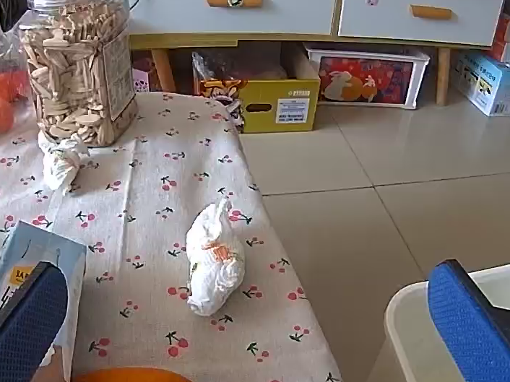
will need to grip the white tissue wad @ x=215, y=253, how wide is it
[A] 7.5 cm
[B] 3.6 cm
B
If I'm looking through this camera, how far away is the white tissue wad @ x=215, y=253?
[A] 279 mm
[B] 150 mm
A
